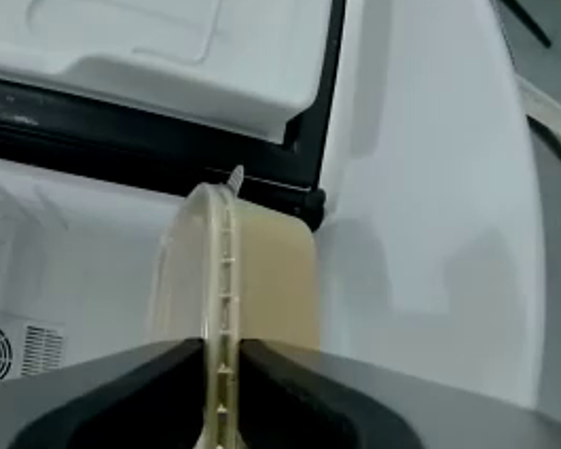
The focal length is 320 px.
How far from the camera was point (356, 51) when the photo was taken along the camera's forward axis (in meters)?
0.255

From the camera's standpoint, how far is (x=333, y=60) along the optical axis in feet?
0.731

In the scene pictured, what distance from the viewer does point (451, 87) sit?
17.6 cm

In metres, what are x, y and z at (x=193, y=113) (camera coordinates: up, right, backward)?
(0.067, -0.051, -0.179)

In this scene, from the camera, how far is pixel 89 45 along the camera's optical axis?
14.9 cm

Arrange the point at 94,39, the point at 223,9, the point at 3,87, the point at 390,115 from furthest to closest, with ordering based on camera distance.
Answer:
1. the point at 390,115
2. the point at 223,9
3. the point at 94,39
4. the point at 3,87

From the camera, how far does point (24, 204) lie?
0.770 ft

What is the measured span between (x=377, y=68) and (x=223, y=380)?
0.236 m

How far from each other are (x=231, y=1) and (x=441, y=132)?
0.533 ft

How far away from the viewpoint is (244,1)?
0.625ft

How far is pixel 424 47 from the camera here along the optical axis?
0.194m

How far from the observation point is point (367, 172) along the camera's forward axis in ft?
0.769

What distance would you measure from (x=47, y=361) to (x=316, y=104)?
1.365 ft

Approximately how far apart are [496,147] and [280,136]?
130 millimetres

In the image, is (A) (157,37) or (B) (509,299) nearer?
(B) (509,299)

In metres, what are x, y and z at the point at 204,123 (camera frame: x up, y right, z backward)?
(0.062, -0.046, -0.188)

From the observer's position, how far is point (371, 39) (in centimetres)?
24.1

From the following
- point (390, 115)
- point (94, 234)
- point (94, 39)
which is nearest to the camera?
point (94, 39)

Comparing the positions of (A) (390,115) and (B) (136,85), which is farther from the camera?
(A) (390,115)

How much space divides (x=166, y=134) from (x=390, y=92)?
0.161m

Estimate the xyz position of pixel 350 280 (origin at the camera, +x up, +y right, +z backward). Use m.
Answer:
(-0.041, 0.051, -0.237)

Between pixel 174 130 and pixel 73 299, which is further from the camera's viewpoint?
pixel 73 299

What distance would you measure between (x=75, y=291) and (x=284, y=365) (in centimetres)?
36.0
